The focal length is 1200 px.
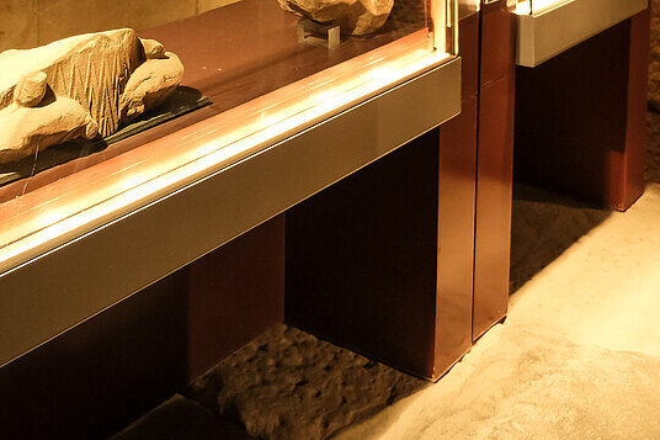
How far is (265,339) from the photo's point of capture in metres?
3.93

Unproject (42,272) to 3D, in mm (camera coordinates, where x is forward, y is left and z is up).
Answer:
(1927, 466, -86)

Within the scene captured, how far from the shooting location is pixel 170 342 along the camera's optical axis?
138 inches

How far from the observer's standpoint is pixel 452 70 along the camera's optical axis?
3.22 metres

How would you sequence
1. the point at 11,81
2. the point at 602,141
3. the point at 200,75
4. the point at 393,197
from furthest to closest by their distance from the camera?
the point at 602,141 > the point at 393,197 > the point at 200,75 > the point at 11,81

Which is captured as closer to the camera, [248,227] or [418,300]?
[248,227]

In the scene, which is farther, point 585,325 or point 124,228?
point 585,325

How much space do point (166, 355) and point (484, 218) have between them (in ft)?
3.61

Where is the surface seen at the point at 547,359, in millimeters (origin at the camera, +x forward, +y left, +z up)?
(3849, -675, -433)

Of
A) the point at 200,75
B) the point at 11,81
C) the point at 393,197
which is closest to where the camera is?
the point at 11,81

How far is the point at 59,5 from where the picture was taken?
2058 mm

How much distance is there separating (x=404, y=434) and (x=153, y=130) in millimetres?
1546

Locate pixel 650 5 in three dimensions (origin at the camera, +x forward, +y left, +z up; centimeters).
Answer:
(531, -138, 93)

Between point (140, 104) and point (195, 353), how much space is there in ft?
5.12

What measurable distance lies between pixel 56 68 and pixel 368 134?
0.97 meters

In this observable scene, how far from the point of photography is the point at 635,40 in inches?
193

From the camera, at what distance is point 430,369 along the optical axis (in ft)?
12.2

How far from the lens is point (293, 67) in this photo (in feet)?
8.60

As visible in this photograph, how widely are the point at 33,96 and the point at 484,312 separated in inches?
90.6

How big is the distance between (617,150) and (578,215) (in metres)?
0.31

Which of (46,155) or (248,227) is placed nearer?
(46,155)

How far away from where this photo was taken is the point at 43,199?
1.96m

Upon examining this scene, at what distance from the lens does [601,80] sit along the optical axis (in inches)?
198
